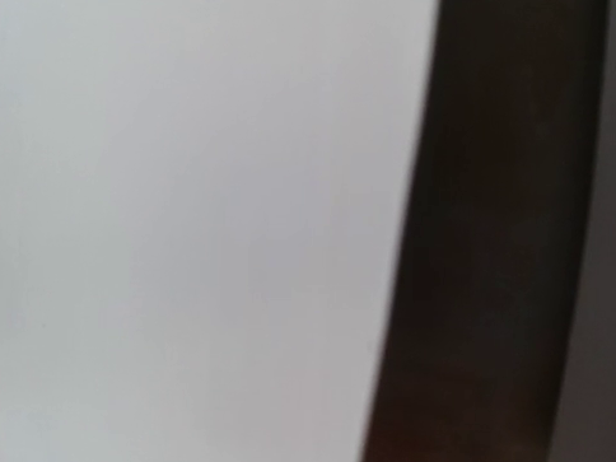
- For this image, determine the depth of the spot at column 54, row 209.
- 23.3 cm
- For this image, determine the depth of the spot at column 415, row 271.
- 13.2 cm
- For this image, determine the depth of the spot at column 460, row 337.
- 12.7 cm
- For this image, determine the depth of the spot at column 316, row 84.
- 14.4 cm
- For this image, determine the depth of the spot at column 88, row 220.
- 21.6 cm
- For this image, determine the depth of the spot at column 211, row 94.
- 16.7 cm
